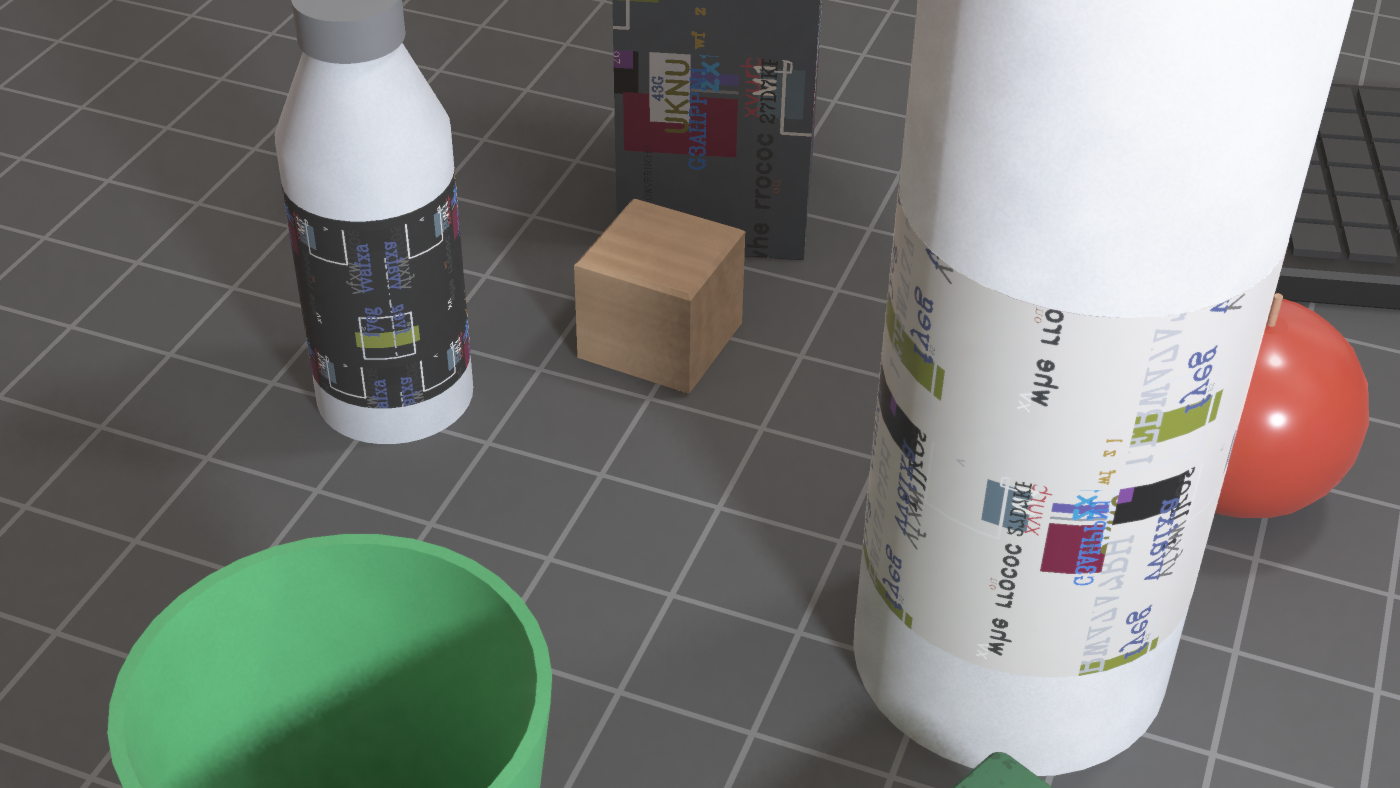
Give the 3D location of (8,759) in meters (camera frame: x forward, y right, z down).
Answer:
(0.492, -0.183, 0.097)

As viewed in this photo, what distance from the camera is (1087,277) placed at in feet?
1.265

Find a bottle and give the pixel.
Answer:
(374,226)

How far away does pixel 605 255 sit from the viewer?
595 mm

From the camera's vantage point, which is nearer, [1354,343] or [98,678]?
[98,678]

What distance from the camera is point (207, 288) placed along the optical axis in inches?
25.46

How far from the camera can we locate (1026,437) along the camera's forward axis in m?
0.417

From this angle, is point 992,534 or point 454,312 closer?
point 992,534

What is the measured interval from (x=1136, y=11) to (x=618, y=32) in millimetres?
289

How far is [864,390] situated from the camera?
2.002 feet

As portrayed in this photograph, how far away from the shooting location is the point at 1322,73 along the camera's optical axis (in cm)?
37.1

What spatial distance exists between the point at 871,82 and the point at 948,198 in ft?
1.214

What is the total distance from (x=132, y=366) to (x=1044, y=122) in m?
0.358

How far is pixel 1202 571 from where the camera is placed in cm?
55.0

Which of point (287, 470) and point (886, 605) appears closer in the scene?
point (886, 605)

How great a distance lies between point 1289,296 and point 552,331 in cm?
25.5

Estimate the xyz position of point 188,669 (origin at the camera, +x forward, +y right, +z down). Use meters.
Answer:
(0.392, -0.108, 0.058)

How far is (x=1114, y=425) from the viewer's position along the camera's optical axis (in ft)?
1.349
